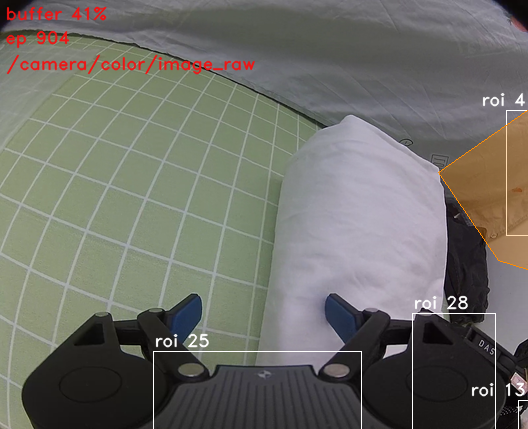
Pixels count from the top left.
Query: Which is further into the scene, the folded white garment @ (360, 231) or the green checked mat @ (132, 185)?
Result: the green checked mat
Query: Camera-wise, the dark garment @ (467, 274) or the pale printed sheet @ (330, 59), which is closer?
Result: the pale printed sheet
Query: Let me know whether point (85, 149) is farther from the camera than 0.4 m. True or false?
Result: false
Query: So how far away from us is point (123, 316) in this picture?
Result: 0.15 m
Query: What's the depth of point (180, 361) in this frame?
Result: 0.06 m
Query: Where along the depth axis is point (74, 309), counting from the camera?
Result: 0.14 m
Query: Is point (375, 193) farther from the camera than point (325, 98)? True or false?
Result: false
